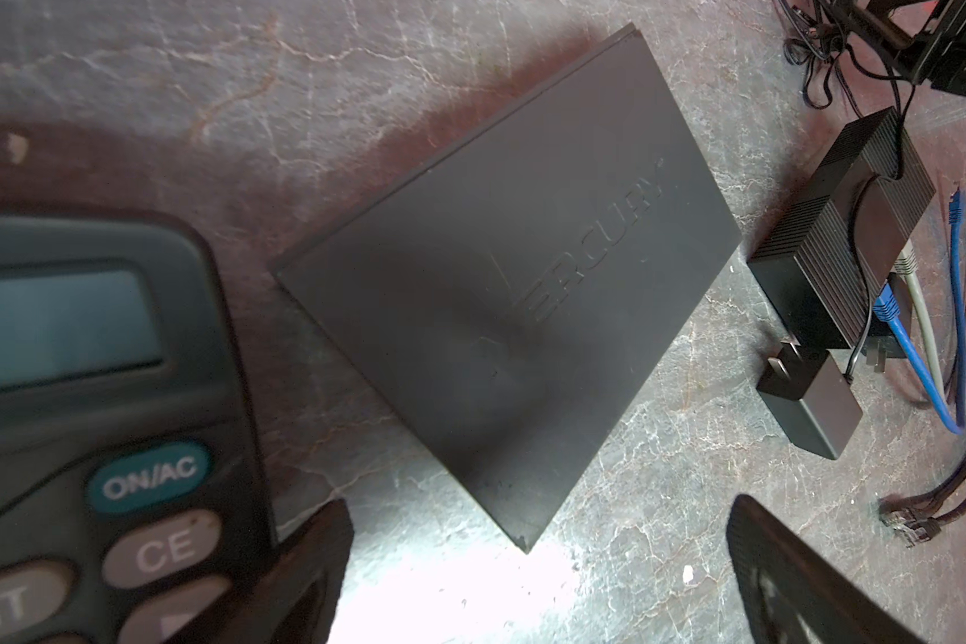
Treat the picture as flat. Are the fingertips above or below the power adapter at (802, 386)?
Below.
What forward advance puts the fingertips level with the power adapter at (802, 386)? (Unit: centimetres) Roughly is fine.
Approximately 10 centimetres.
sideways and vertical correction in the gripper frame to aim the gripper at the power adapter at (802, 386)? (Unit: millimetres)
Right by 140 millimetres / down by 41 millimetres.
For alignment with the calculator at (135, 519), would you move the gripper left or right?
Left.
